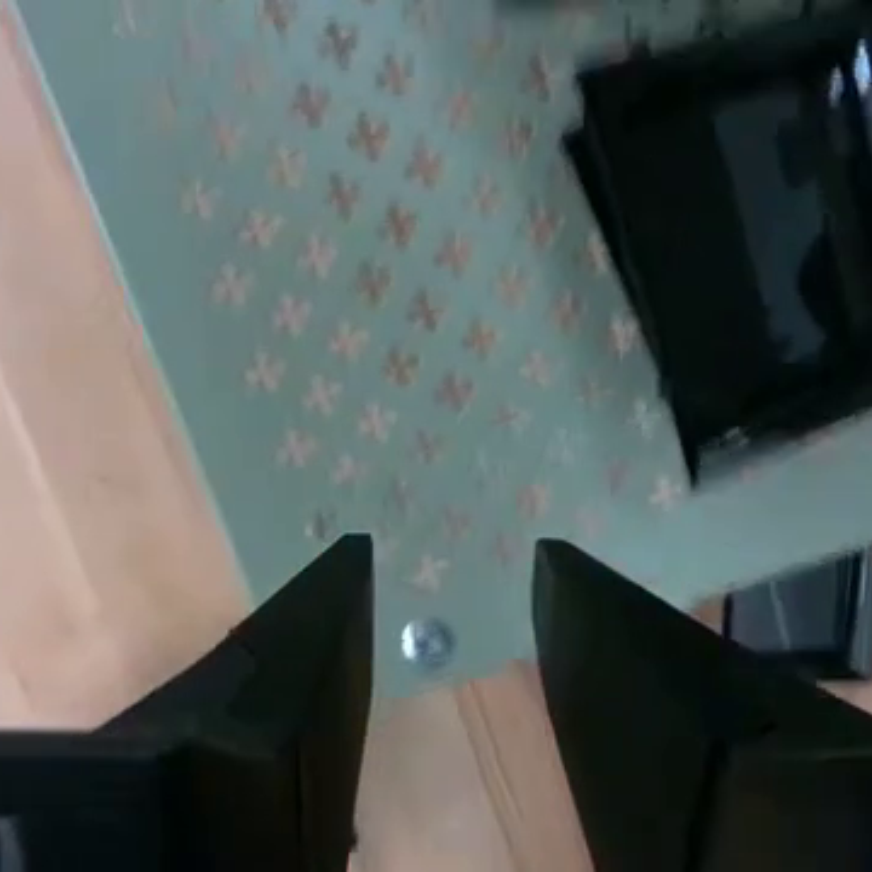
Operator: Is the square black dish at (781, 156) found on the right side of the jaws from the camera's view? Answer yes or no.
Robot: yes
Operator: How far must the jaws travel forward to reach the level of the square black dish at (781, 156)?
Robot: 4.1 centimetres
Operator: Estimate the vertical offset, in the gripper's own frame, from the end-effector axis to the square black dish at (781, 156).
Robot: up by 5.6 centimetres
